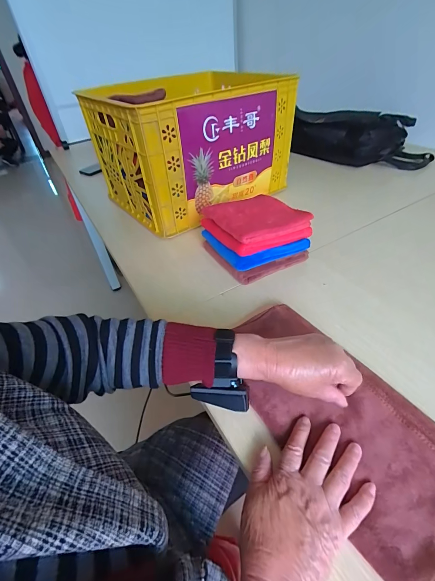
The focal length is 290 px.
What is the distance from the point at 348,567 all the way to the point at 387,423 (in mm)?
147

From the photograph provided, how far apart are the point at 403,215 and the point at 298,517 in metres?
0.716

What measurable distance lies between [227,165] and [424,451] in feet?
2.265

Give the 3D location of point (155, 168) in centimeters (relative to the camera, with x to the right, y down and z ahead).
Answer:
(-13.5, -26.8, 62.7)

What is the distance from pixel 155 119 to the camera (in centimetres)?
60.0

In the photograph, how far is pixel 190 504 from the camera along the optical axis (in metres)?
0.443

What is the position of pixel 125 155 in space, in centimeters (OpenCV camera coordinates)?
(-23.1, -33.9, 71.8)

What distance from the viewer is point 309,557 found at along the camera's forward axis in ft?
0.798

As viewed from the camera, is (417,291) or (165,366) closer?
(165,366)

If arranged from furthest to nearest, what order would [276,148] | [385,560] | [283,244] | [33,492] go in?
1. [276,148]
2. [283,244]
3. [385,560]
4. [33,492]

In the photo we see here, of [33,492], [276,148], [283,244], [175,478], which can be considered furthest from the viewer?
[276,148]

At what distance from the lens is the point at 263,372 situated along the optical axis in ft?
1.057

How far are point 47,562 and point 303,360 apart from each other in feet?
0.857

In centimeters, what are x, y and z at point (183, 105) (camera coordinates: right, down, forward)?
(-7.6, -40.9, 63.4)

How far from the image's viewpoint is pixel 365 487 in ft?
0.948

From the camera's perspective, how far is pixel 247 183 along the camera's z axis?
82.4 centimetres

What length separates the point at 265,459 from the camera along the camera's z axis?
314mm

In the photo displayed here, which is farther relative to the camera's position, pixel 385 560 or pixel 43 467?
pixel 385 560

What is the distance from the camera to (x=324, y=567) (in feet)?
0.804

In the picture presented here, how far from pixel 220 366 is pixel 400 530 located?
0.221 metres

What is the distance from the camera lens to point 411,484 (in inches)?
11.47

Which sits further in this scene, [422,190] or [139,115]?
[422,190]

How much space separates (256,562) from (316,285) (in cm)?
48.4
